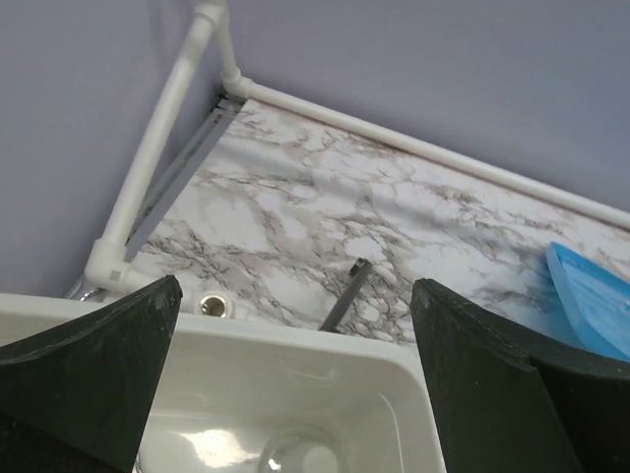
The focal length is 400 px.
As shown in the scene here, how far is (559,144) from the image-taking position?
63.3 centimetres

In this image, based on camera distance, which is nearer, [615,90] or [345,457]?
[345,457]

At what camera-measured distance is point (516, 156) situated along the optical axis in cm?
67.1

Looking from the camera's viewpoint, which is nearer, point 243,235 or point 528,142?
point 243,235

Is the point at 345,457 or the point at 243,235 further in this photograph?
the point at 243,235

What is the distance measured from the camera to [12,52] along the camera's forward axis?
0.297 meters

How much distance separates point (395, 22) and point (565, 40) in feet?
0.734

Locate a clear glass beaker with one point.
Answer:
[301, 461]

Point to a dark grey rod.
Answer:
(343, 295)

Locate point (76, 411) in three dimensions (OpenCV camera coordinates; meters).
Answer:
(-0.051, 0.037, 0.083)

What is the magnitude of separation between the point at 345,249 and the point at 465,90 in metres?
0.315

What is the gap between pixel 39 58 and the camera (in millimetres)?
321

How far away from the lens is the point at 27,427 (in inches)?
2.71

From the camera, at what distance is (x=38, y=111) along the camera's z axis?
0.339 meters

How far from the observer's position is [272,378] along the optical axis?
11.73 inches

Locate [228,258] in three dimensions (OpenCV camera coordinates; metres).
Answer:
(-0.109, 0.028, 0.499)

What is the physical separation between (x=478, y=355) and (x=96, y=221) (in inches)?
19.45

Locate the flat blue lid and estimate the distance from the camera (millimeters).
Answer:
(595,295), 568 millimeters

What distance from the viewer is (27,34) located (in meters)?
0.304
